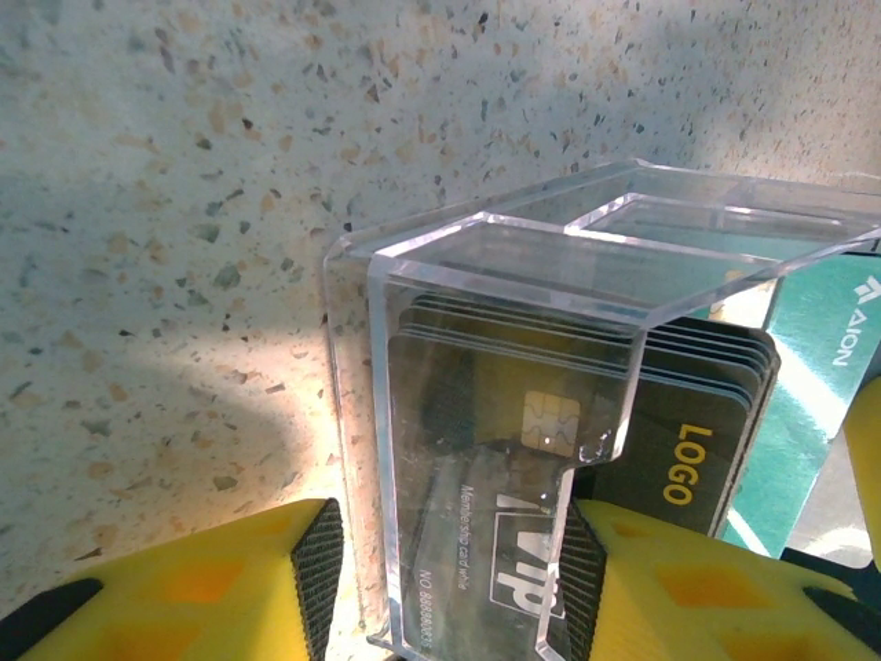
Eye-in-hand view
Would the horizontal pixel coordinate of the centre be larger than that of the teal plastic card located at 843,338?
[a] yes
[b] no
b
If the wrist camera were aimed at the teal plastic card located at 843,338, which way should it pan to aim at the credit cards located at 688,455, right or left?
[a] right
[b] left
b
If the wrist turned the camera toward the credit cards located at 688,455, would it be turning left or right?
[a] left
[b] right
b
